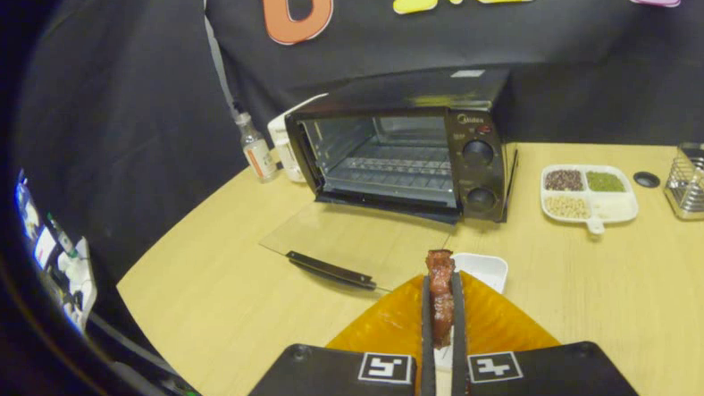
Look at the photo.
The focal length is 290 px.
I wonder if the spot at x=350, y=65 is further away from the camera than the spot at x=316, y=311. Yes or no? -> Yes
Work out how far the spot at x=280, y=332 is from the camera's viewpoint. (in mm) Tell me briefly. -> Measured from the camera, the spot at x=280, y=332 is 326 millimeters away.
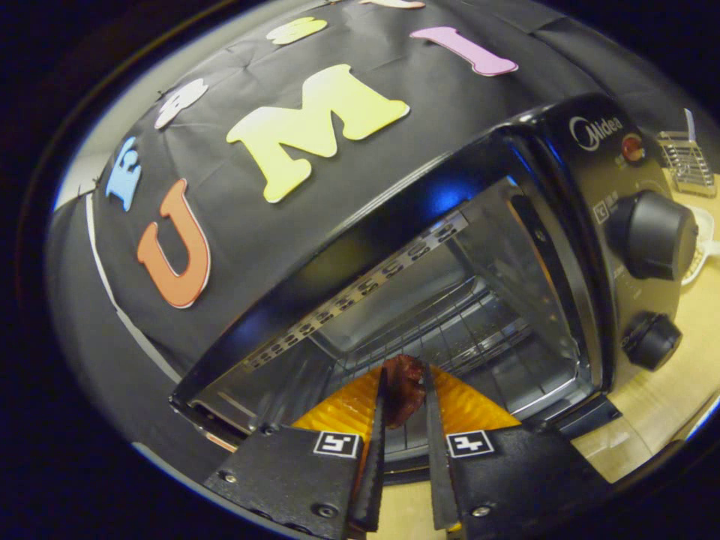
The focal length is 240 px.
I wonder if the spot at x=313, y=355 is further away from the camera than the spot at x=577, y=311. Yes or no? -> Yes
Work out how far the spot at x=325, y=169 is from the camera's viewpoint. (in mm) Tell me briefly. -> Measured from the camera, the spot at x=325, y=169 is 408 millimeters away.
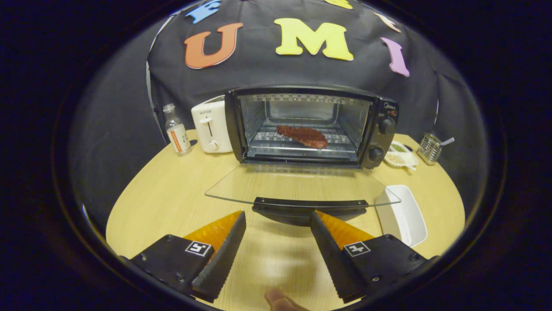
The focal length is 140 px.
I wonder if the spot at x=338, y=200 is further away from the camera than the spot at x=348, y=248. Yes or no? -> Yes
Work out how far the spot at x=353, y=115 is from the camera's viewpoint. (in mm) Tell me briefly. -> Measured from the camera, the spot at x=353, y=115 is 287 millimeters away.
